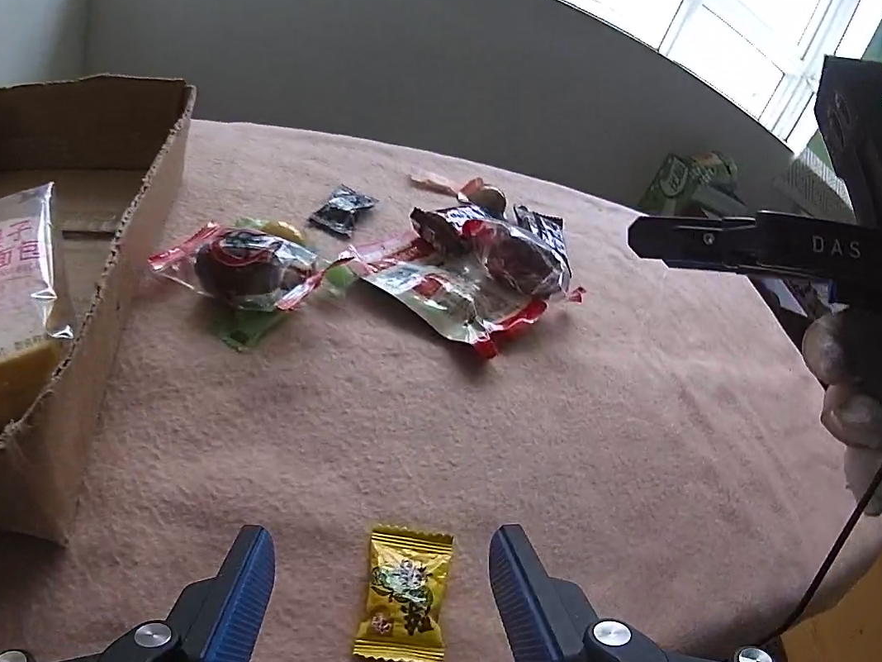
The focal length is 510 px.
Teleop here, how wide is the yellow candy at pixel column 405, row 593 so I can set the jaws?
2.5 cm

